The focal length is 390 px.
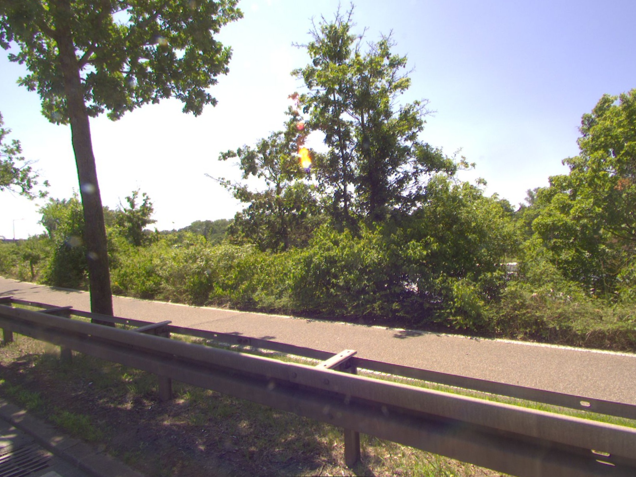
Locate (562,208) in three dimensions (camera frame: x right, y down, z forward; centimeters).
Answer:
(465, -54, 730)

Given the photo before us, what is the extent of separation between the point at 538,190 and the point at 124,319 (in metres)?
9.01

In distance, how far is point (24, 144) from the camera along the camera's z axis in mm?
14756

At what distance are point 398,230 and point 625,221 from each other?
379cm

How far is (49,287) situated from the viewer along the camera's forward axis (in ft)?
43.3

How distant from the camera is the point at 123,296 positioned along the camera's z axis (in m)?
10.3

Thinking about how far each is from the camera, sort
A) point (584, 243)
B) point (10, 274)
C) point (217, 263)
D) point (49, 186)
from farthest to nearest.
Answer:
point (10, 274) > point (49, 186) > point (217, 263) > point (584, 243)

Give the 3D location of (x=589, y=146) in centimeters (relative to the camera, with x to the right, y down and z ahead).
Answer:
(490, -159, 693)

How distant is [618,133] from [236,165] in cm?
1313

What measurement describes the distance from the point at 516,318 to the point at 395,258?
6.45 ft

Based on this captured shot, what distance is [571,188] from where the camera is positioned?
6.74 meters

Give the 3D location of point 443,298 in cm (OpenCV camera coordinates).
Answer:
(187, 86, 576)

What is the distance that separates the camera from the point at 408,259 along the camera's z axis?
6.33m

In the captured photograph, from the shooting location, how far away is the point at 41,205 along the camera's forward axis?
17753 mm

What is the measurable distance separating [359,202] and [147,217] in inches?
522

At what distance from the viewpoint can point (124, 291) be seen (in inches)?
441

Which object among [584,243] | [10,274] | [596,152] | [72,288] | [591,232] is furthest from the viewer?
[10,274]

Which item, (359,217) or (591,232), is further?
(359,217)

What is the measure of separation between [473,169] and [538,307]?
431 centimetres

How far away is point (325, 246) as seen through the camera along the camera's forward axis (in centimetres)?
747

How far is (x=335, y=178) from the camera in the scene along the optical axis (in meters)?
8.51

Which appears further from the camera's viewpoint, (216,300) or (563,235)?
(216,300)

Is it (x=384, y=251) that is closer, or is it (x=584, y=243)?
(x=384, y=251)
